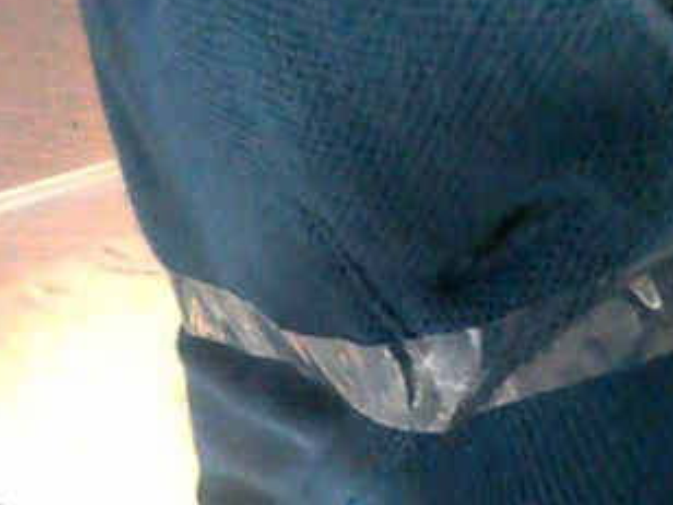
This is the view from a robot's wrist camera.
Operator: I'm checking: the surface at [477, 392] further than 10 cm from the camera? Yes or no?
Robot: No
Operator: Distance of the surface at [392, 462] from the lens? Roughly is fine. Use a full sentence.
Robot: The camera sees the surface at [392, 462] at a depth of 9 cm.
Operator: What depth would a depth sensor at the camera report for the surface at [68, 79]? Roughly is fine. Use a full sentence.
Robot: From where the picture was taken, the surface at [68, 79] is about 20 cm away.
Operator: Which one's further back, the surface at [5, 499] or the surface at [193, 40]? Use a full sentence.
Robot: Comparing the surface at [193, 40] and the surface at [5, 499], the more distant object is the surface at [5, 499].
